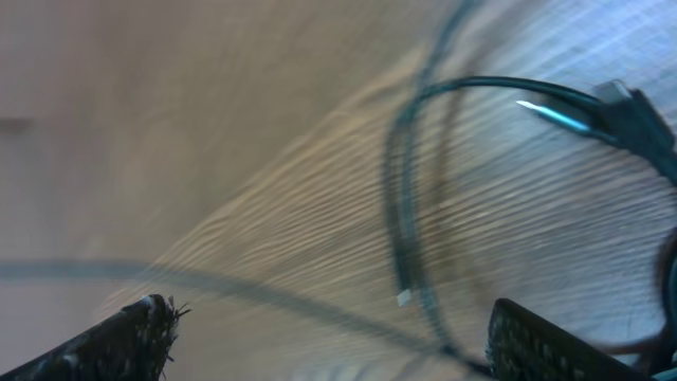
Seen from the camera, the spot at pixel (67,68) lies at a depth of twenty-one inches.
Between the spot at pixel (48,153) and the spot at pixel (179,240), the one that lies farther from the camera is the spot at pixel (48,153).
The straight-line distance between the spot at pixel (179,240) and the spot at pixel (67,68) is fourteen inches.
